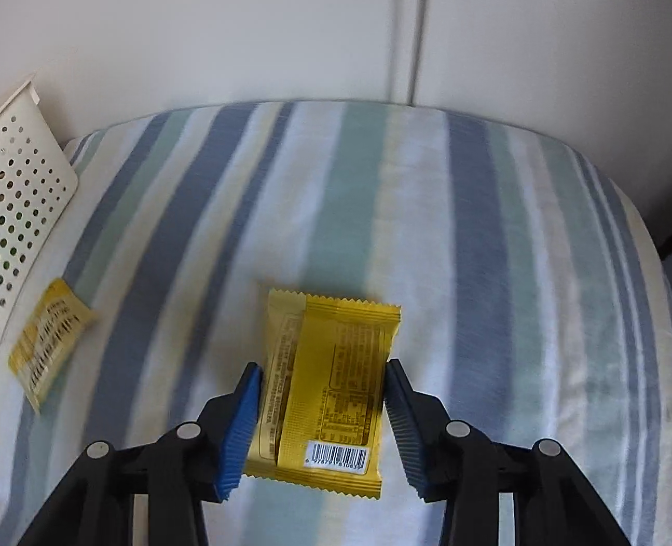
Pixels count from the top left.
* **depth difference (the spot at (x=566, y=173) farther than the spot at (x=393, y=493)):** 7.4 centimeters
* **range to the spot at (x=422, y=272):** 13.3 centimeters
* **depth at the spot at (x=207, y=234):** 14.3 centimeters
